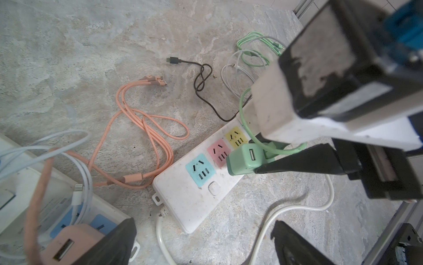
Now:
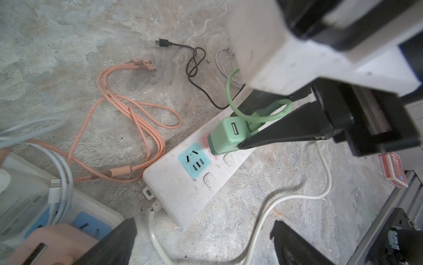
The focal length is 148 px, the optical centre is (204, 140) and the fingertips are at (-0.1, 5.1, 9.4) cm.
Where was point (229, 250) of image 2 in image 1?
[232, 258]
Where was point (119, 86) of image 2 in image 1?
[134, 100]
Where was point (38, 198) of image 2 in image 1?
[64, 200]
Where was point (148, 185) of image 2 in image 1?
[157, 192]
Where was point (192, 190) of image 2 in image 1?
[197, 197]
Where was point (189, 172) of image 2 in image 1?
[195, 180]
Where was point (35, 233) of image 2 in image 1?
[65, 230]
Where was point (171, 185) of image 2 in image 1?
[178, 192]
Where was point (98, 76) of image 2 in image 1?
[116, 92]
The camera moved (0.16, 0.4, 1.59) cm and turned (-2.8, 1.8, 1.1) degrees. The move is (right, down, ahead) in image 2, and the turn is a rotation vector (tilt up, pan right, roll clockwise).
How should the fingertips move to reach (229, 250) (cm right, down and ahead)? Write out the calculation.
In image 1: (232, 258)
Lens distortion: small
Corrected for the turn = (232, 258) rotated by (2.8, -1.8, -1.1) degrees = (228, 246)
Shift in y = 246 - 250 = -4 px, too small to triangulate
Depth ≈ 20.6 cm
Right of the camera ≈ 3.5 cm
Down from the camera ≈ 14.4 cm
From the fingertips = (right, down, depth) - fingertips = (3.5, 14.4, 20.6) - (-0.1, 5.1, 9.4) = (3.6, 9.3, 11.2) cm
Would the fingertips close on that exact spot? no
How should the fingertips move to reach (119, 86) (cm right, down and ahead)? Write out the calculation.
In image 1: (134, 100)
Lens distortion: small
Corrected for the turn = (134, 100) rotated by (2.8, -1.8, -1.1) degrees = (126, 93)
Shift in x = 126 - 119 = 7 px, too small to triangulate
Depth ≈ 22.3 cm
Right of the camera ≈ -12.7 cm
Down from the camera ≈ -7.7 cm
From the fingertips = (right, down, depth) - fingertips = (-12.7, -7.7, 22.3) - (-0.1, 5.1, 9.4) = (-12.6, -12.8, 12.9) cm
Would the fingertips close on that exact spot? no
